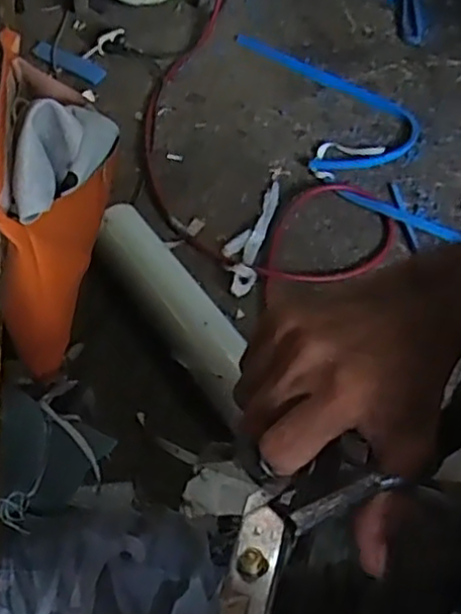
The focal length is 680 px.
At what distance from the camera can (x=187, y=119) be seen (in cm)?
161.0

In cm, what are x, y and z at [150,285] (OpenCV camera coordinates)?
(-14.5, -3.8, 120.5)

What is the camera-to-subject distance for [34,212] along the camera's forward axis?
0.42 m

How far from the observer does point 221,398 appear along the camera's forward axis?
1.10m

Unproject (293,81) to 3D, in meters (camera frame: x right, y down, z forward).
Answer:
(0.148, -0.554, 1.719)

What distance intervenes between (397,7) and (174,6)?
0.59 metres

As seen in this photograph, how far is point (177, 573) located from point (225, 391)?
624 millimetres

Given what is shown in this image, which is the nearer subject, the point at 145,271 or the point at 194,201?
the point at 145,271

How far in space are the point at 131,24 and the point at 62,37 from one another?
18.3 centimetres

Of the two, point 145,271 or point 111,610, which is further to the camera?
point 145,271

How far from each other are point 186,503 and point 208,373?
209 millimetres

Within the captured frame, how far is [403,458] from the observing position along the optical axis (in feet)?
1.14

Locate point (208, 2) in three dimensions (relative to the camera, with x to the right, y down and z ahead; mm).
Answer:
(-63, -813, 1836)

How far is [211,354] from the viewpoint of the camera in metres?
1.13

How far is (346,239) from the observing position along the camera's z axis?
56.48 inches

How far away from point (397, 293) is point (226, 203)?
1127 millimetres

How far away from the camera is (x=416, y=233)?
1.46 metres

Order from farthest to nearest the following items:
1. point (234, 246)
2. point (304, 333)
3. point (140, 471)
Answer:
1. point (234, 246)
2. point (140, 471)
3. point (304, 333)

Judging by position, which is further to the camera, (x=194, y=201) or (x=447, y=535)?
(x=194, y=201)

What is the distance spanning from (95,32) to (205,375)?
107.6 centimetres

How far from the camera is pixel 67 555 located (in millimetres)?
468

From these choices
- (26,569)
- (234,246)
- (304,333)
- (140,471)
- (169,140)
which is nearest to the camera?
(304,333)

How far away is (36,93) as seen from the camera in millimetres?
545
